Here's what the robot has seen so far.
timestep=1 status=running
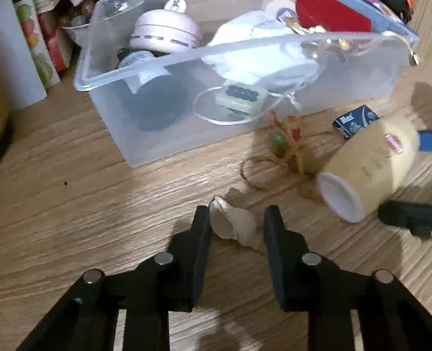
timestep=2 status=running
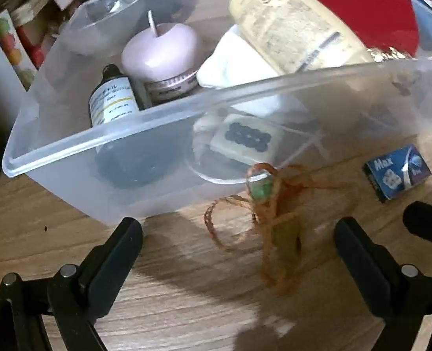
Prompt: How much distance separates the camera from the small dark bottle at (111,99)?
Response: 11.2 cm.

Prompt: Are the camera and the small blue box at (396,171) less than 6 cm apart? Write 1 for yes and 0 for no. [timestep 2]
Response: 0

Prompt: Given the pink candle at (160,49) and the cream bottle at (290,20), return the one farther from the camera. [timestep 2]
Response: The pink candle.

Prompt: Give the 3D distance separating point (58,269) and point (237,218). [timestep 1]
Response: 11.3 cm.

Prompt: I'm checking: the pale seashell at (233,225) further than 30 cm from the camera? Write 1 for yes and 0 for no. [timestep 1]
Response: 0

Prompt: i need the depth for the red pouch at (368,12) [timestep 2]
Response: 10.0 cm.

